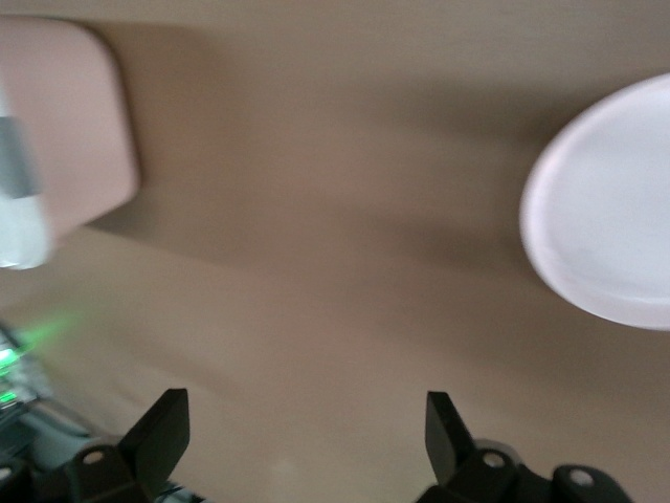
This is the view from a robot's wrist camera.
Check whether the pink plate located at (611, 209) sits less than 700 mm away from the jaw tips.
yes
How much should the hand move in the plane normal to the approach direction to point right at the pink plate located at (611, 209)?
right: 218 mm and up: 76 mm
